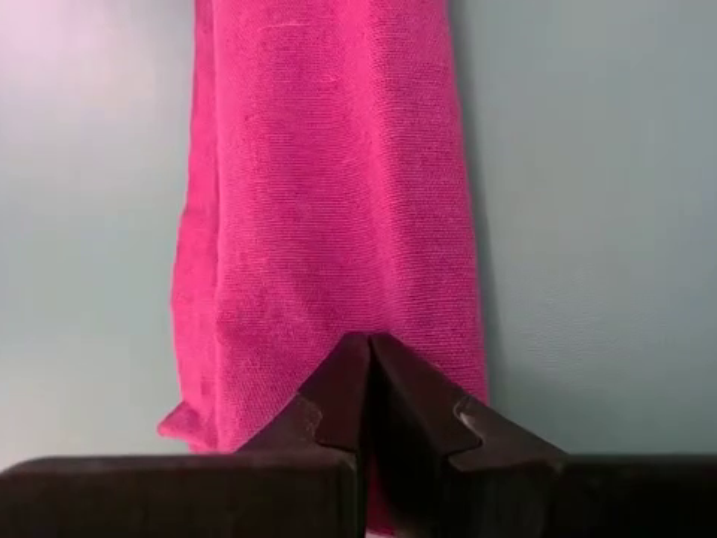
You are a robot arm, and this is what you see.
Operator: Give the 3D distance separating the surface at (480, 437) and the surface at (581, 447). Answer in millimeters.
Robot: 43 millimeters
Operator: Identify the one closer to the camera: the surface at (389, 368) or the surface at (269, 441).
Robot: The surface at (269, 441)
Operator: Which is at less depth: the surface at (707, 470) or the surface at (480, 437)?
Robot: The surface at (707, 470)
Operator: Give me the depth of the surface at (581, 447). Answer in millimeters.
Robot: 95 millimeters
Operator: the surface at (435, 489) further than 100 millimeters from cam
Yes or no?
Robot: No
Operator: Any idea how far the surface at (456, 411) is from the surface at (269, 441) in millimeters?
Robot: 27 millimeters
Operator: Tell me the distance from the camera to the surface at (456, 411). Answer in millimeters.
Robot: 70 millimeters
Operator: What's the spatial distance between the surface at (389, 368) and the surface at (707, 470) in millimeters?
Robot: 55 millimeters
